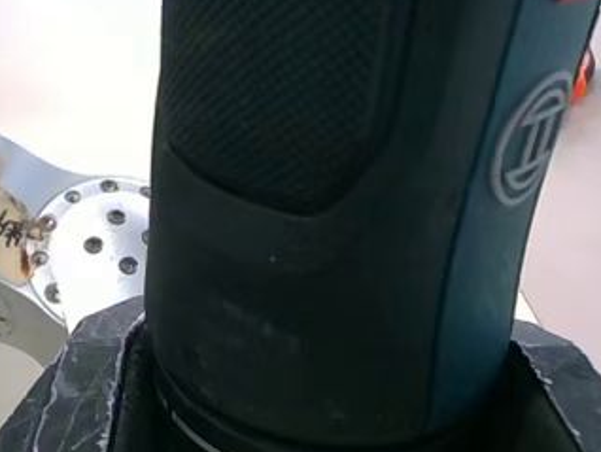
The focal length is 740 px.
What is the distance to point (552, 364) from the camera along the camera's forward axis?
0.08 meters

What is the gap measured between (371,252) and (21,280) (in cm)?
17.1

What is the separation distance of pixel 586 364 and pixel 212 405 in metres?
0.04

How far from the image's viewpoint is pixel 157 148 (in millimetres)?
67

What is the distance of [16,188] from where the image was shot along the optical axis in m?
0.21

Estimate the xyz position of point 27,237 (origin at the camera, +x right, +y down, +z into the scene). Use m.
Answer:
(-0.081, 0.003, 0.212)

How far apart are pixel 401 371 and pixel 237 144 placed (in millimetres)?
25

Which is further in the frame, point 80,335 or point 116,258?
point 116,258

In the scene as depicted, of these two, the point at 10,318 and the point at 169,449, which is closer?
the point at 169,449

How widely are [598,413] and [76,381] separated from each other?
0.05 m

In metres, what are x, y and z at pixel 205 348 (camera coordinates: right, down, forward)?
(-0.009, 0.012, 0.068)

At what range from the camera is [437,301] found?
0.207 feet

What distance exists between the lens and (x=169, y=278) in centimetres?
7.0

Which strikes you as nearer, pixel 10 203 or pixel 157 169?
pixel 157 169

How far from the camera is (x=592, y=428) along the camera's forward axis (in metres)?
0.07

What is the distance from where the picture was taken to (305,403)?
0.219 ft

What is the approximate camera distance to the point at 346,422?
0.07 meters

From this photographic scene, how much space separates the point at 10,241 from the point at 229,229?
16.6 centimetres

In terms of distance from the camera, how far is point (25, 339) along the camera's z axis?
0.22 metres

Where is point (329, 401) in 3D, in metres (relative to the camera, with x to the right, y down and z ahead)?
(0.003, 0.016, 0.066)

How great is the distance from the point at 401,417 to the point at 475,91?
0.099ft
